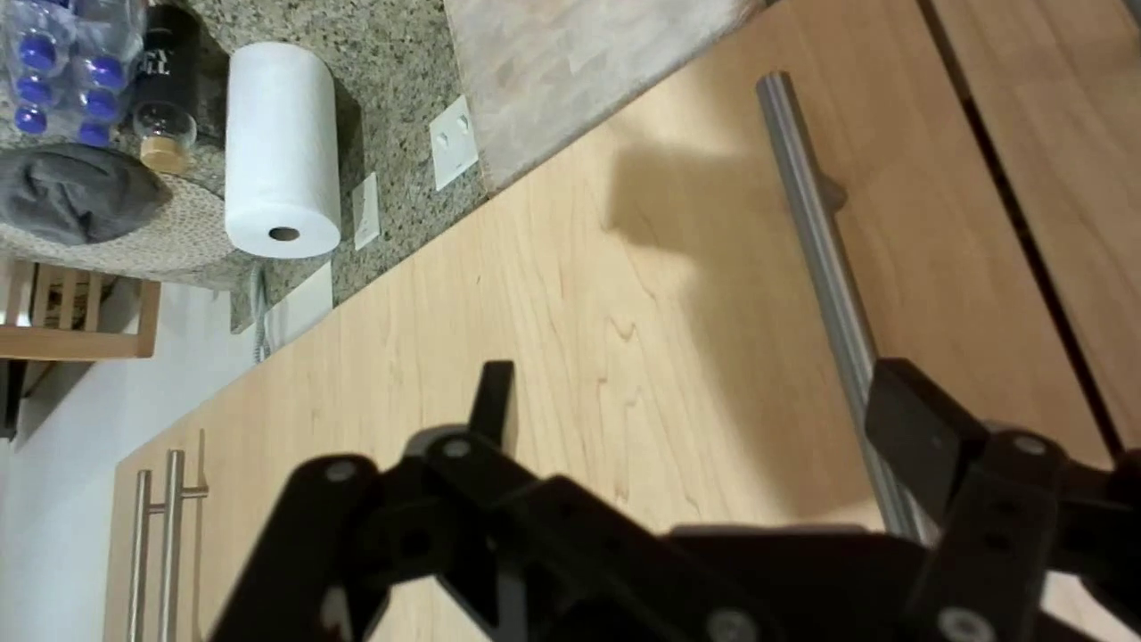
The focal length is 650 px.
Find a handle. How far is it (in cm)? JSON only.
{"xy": [790, 136], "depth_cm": 20.0}
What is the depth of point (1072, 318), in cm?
16.9
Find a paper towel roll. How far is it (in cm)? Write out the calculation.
Location: (283, 184)
Opposite edges: (282, 43), (282, 258)
Size in pixels = 258 − 43 = 215 px
Actual size ≈ 32.3 cm
Distance = focal length × actual size / size in pixels = 650 × 32.3 / 215 = 97.7 cm
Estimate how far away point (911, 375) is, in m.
0.145
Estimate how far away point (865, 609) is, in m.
0.082
